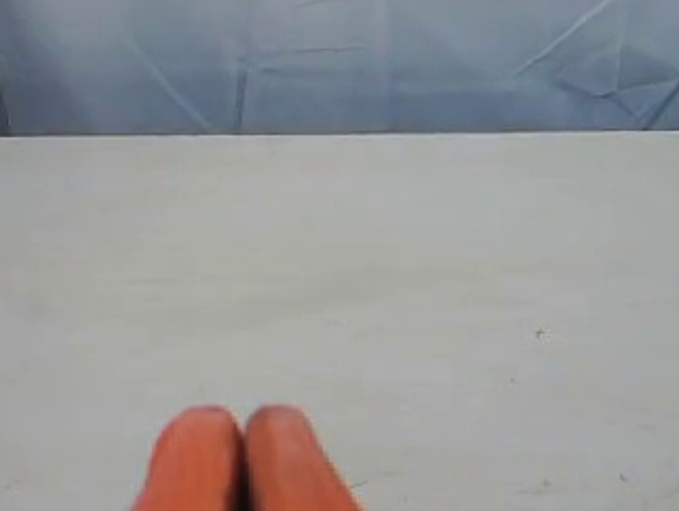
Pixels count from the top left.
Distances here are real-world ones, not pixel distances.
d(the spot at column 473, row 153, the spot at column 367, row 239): 13.2 cm
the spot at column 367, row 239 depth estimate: 57.7 cm
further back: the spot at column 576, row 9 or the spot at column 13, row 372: the spot at column 576, row 9
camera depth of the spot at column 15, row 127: 76.6 cm
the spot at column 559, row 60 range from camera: 74.2 cm
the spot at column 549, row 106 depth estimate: 75.8 cm
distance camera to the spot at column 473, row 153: 67.4 cm
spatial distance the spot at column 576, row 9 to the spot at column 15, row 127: 41.3 cm
